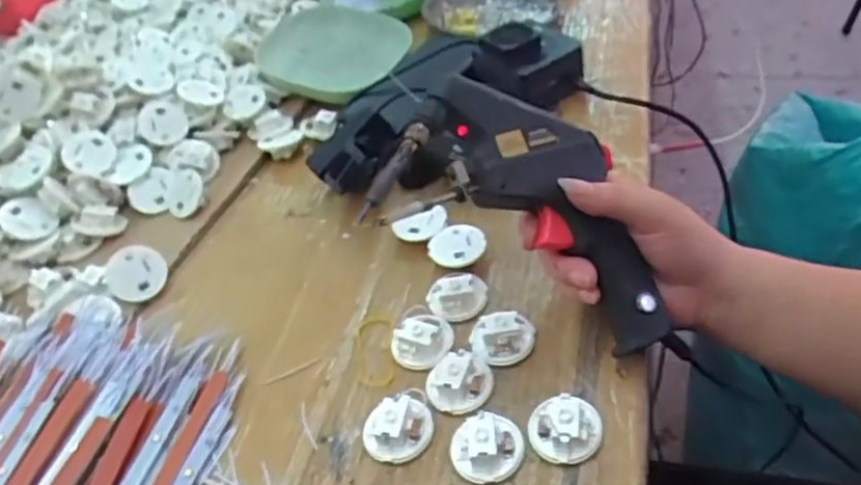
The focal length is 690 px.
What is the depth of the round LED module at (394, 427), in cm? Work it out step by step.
Endpoints: (401, 392), (401, 464)
Real span ≈ 4.0 cm
Span in the image = 464 - 392 = 72 px
Distance = focal length × real span / span in the image = 690 × 4.0 / 72 = 38.3 cm
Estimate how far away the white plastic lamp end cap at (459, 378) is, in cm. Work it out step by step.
Endpoints: (425, 382), (494, 382)
Real span ≈ 4.0 cm
Span in the image = 494 - 425 = 69 px
Distance = focal length × real span / span in the image = 690 × 4.0 / 69 = 40.0 cm
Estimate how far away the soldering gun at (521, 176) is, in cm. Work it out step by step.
Endpoints: (423, 100), (672, 332)
Real span ≈ 19.1 cm
Span in the image = √((672 - 423)² + (332 - 100)²) = 340 px
Distance = focal length × real span / span in the image = 690 × 19.1 / 340 = 38.8 cm
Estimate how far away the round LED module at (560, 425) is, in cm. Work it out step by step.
Endpoints: (527, 429), (603, 429)
Real span ≈ 4.1 cm
Span in the image = 603 - 527 = 76 px
Distance = focal length × real span / span in the image = 690 × 4.1 / 76 = 37.2 cm
